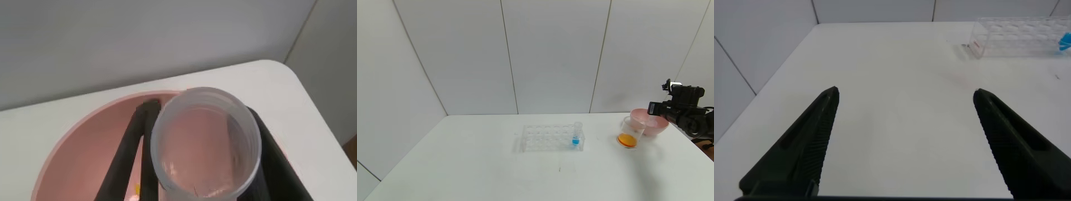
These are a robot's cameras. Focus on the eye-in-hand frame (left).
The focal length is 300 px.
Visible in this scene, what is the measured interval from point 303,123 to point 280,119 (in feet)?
0.070

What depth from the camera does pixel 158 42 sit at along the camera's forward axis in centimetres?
26.3

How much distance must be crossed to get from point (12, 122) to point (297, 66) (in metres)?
0.326

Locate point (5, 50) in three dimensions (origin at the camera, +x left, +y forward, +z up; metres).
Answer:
(0.130, 0.220, 0.038)

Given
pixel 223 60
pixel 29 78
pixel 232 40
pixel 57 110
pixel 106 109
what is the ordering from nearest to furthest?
1. pixel 106 109
2. pixel 29 78
3. pixel 57 110
4. pixel 232 40
5. pixel 223 60

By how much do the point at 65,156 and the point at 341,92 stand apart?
0.468m

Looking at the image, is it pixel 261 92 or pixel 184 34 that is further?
pixel 261 92

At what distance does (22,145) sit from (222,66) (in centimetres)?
21.0

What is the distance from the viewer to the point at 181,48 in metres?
0.279

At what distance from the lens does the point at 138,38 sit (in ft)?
0.831

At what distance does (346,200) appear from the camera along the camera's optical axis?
0.237 metres

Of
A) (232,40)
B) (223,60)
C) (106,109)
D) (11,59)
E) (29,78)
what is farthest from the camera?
(223,60)

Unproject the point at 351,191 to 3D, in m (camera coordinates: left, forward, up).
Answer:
(-0.143, 0.241, -0.076)

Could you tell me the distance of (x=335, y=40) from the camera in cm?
35.5

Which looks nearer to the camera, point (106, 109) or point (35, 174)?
point (106, 109)

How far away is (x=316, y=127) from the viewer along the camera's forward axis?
0.913 ft

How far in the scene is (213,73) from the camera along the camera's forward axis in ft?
1.015

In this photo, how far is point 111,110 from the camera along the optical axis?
0.630 ft

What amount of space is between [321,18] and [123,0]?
21.0cm

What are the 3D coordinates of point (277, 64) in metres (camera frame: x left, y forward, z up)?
(-0.107, 0.324, 0.038)

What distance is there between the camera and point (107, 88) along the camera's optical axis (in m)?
0.291

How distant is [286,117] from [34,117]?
0.236 metres

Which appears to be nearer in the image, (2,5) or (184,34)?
(2,5)
